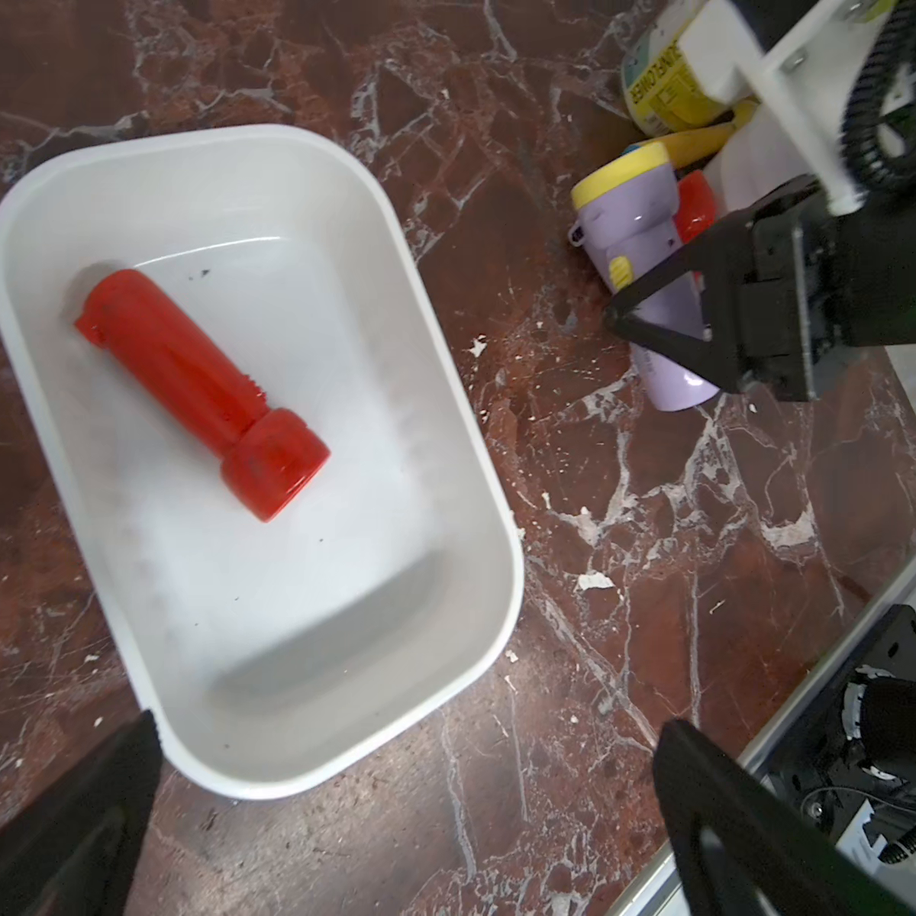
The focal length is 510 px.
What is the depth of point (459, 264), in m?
0.330
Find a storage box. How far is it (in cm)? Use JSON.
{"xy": [469, 444], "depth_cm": 24.2}
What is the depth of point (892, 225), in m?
0.170
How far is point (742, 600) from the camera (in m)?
0.370
